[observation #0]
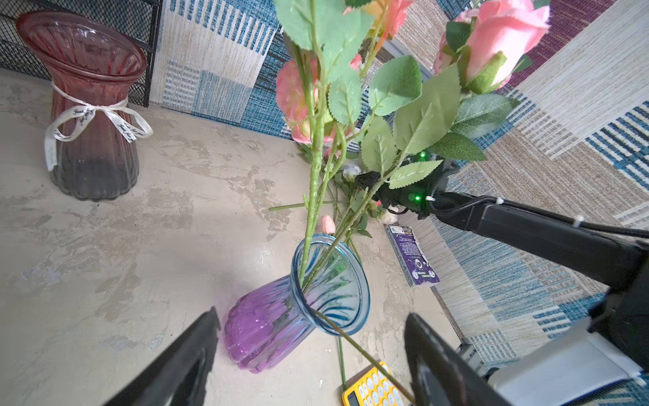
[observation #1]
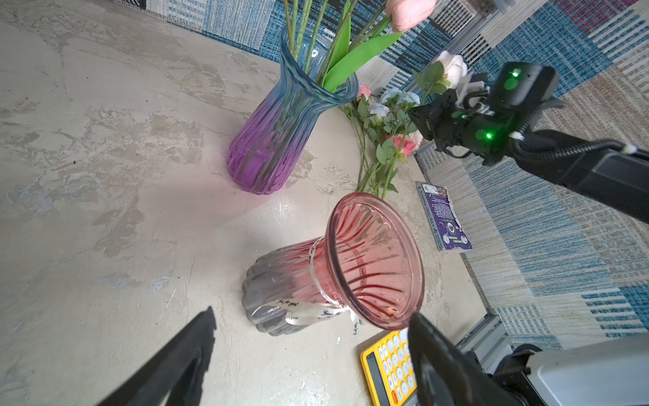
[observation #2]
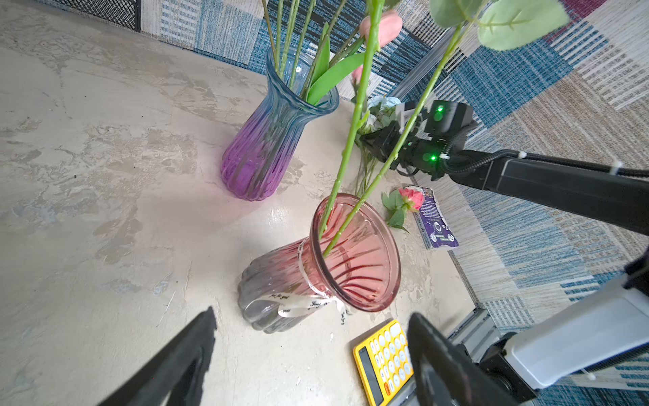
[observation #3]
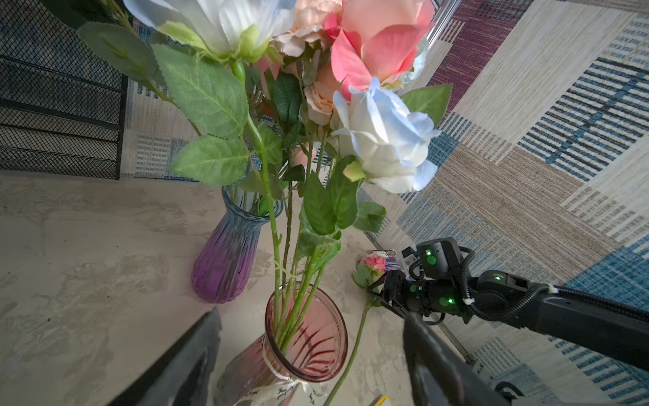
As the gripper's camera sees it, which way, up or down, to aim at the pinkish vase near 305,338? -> down
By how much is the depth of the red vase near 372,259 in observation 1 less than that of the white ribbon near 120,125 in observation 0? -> 5.5 cm
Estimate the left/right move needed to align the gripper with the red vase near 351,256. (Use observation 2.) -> right: 4.5 cm
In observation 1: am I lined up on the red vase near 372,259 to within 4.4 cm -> no
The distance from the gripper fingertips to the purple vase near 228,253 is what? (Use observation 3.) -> 32.2 cm
